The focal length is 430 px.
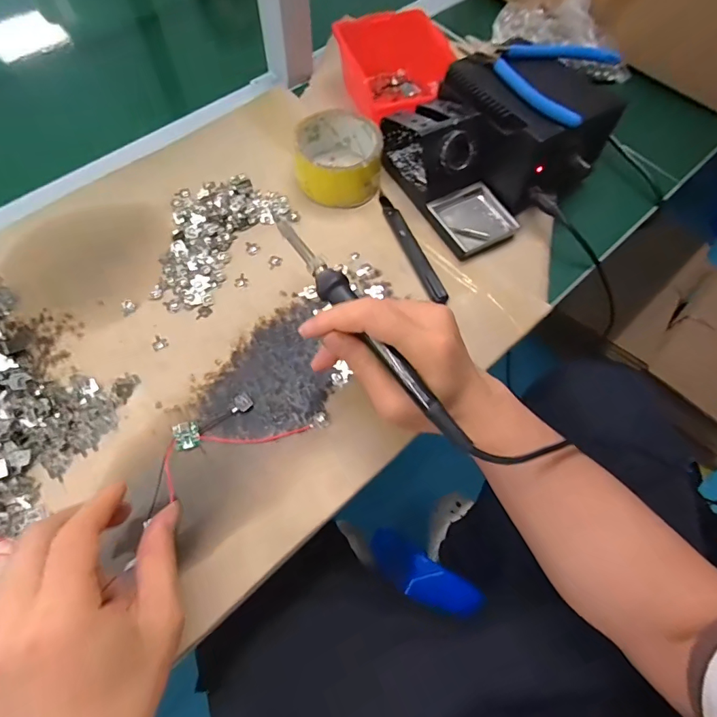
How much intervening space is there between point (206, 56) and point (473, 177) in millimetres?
712

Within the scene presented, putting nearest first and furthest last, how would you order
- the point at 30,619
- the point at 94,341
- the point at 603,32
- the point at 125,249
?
1. the point at 30,619
2. the point at 94,341
3. the point at 125,249
4. the point at 603,32

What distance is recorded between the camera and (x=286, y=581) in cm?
51.9

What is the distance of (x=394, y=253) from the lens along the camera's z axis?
1.372ft

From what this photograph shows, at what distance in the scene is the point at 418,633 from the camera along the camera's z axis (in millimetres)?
500

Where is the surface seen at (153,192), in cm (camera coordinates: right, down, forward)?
(-20.8, -16.8, 43.2)

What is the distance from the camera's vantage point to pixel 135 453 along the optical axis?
12.83 inches

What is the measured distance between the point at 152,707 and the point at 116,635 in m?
0.04

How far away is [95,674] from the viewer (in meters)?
0.19

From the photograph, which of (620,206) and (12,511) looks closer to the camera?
(12,511)

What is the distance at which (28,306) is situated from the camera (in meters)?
0.38

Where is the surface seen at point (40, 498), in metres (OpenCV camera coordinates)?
(-0.234, 0.103, 0.313)

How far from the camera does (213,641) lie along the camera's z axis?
452 mm

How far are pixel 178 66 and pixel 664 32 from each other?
2.846 feet

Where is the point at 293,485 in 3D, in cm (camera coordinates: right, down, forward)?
(-5.0, 9.7, 32.5)

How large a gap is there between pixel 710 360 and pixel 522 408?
3.438ft

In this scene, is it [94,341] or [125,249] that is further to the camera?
[125,249]

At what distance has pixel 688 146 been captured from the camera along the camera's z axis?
0.56 meters

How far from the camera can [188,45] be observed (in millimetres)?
825

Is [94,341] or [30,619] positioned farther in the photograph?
[94,341]

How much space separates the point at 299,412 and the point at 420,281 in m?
0.17

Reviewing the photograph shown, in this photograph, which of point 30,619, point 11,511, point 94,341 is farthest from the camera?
point 94,341

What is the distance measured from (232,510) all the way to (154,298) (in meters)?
0.20
